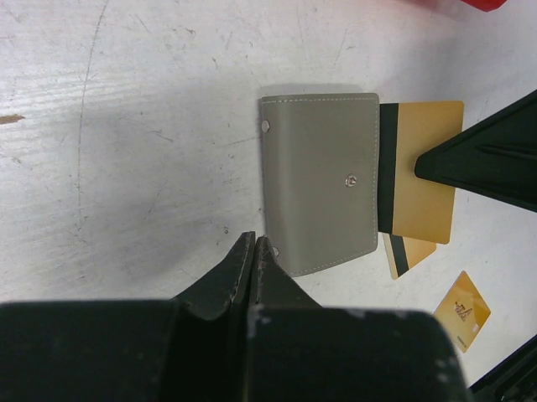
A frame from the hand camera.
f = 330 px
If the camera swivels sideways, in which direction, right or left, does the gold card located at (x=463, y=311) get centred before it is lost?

right

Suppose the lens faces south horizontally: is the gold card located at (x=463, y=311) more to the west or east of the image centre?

west

